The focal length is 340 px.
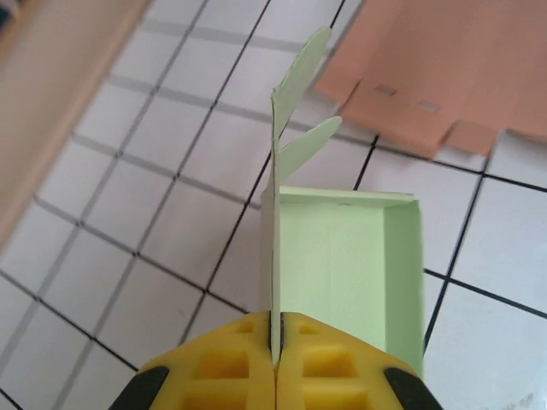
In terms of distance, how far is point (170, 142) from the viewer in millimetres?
417

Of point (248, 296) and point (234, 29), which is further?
point (234, 29)

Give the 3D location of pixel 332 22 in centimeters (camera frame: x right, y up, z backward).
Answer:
(7.3, 22.1, -40.1)

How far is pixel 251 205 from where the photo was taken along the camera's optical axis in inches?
14.05

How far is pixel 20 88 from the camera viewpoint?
43.5cm

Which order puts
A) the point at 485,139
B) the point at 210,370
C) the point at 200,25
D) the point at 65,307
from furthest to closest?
the point at 200,25 > the point at 65,307 > the point at 485,139 > the point at 210,370

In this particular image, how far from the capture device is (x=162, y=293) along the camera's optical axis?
1.166 feet

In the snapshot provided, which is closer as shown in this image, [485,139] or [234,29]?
[485,139]

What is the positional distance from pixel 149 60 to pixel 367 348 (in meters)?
0.51

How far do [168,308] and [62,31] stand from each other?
15.84 inches

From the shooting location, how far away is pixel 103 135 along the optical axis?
45.5 cm

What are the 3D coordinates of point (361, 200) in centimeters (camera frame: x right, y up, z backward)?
(6.3, 0.5, -23.7)

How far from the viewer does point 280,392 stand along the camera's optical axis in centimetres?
5.7

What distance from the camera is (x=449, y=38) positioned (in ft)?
1.14

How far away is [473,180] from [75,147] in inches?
19.05

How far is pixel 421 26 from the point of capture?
0.36 metres

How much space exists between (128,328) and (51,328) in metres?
0.10
